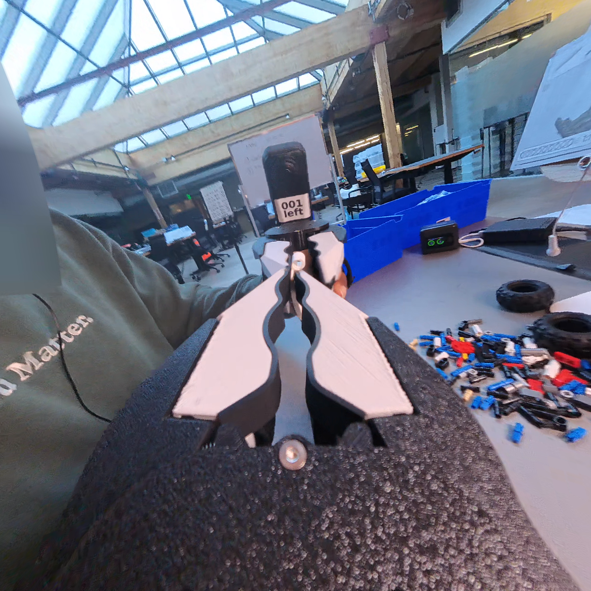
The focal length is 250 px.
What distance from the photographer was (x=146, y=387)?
69 millimetres

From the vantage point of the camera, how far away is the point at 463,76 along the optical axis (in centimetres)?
465.6

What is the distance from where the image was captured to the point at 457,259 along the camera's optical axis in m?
0.509

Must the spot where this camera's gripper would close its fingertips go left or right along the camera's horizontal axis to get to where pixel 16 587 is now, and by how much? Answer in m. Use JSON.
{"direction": "left", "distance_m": 0.181}

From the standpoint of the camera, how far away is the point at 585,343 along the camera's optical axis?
225mm

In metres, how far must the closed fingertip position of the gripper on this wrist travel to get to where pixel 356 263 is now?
0.424

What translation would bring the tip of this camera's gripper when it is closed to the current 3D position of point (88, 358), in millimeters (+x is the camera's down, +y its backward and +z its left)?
(79, -101, 211)

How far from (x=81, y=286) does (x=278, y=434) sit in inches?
11.35

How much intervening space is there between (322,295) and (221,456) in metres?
0.073

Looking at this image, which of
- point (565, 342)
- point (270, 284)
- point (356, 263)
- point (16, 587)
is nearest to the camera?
point (270, 284)

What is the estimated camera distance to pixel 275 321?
101mm

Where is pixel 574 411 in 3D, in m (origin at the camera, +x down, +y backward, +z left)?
(0.090, -0.192, -0.215)

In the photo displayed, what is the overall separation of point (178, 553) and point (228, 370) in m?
0.040

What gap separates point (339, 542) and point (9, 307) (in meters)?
0.312

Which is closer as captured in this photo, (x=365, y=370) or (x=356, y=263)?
(x=365, y=370)

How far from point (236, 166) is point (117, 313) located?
2.438 m

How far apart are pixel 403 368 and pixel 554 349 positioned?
0.278 metres

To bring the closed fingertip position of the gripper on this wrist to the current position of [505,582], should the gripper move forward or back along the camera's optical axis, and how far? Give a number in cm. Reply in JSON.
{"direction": "back", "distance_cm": 11.5}

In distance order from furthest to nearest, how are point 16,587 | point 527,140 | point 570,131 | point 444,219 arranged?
1. point 444,219
2. point 527,140
3. point 570,131
4. point 16,587

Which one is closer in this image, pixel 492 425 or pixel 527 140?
pixel 492 425

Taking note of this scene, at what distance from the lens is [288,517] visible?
4.3 cm

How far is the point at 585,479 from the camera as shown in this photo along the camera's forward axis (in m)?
0.161

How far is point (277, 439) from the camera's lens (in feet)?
0.858

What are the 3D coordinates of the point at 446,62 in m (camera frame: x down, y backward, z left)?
(-4.650, -4.958, -3.013)

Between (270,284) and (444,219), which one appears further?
(444,219)

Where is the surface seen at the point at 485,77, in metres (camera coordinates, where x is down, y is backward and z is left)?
(-3.754, -4.268, -3.267)

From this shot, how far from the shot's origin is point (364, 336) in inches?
3.46
